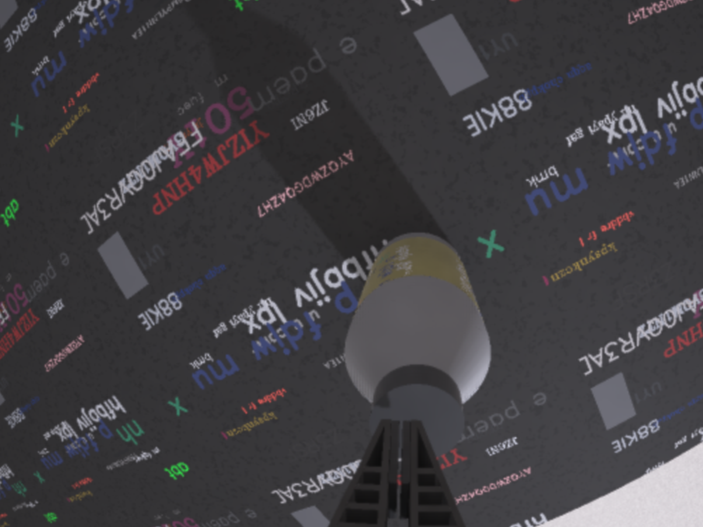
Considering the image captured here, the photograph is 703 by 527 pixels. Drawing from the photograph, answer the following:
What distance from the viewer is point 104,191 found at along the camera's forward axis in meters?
0.303

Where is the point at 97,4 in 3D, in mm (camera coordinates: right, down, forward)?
(-193, -190, 267)

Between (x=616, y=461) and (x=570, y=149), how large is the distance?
252 millimetres

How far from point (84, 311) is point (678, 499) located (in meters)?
1.977

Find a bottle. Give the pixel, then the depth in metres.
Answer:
(418, 339), 0.155 metres

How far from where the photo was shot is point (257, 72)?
0.267 m

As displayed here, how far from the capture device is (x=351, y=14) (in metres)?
0.250

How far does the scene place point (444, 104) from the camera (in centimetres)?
25.7

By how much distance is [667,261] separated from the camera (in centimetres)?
25.8

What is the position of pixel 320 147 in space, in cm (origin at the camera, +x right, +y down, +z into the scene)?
(-2.0, -7.1, 27.4)

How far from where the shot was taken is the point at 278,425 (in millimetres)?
331

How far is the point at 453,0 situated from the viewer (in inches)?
9.42

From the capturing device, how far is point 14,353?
36.1 centimetres
